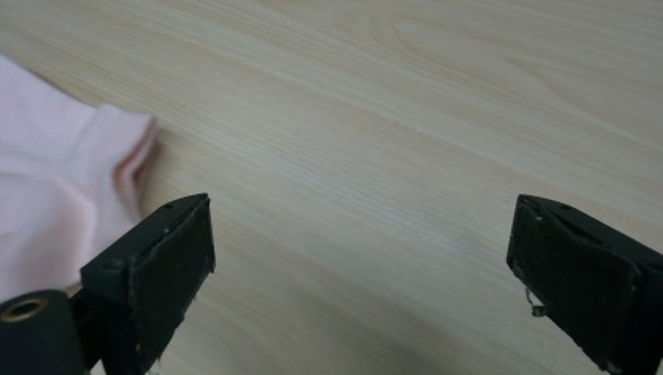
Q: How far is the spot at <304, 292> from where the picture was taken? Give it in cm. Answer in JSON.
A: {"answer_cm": 13.5}
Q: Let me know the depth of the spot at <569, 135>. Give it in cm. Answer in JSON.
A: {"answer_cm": 16.5}
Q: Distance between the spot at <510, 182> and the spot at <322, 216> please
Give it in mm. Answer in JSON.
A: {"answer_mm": 87}
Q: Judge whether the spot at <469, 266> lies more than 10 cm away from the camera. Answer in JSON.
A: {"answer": true}
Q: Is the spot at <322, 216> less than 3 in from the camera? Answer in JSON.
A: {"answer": false}
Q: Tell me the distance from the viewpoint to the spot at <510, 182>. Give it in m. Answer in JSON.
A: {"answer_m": 0.154}
